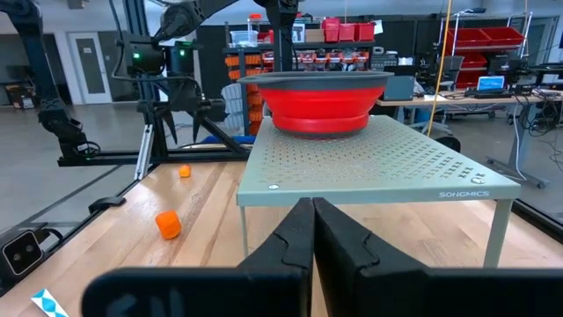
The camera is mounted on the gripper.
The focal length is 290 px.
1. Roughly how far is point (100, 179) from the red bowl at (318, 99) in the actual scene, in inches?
125.6 in or so.
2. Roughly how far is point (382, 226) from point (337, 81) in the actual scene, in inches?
9.8 in or so.
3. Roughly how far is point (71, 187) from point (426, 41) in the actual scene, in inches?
204.6 in or so.
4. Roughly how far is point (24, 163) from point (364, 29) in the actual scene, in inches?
160.4 in or so.
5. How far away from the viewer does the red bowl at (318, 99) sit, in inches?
It's roughly 13.2 in from the lens.
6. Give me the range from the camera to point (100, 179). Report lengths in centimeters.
It's 287.9 cm away.
